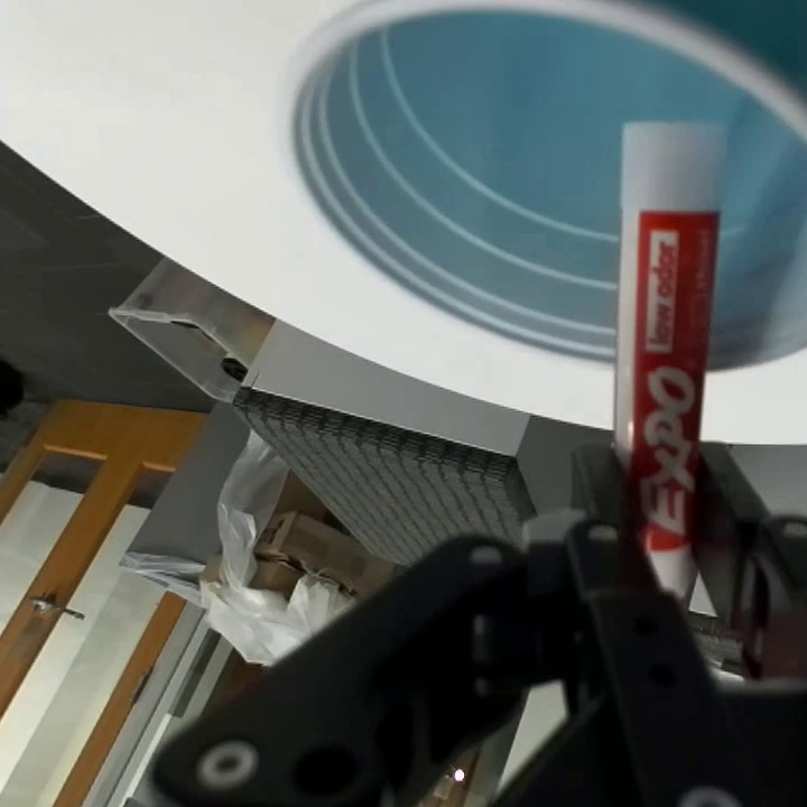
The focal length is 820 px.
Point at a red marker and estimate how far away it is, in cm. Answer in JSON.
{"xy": [675, 152], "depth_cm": 13.6}
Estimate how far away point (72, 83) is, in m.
0.377
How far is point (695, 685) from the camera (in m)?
0.087
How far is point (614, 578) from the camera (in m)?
0.115
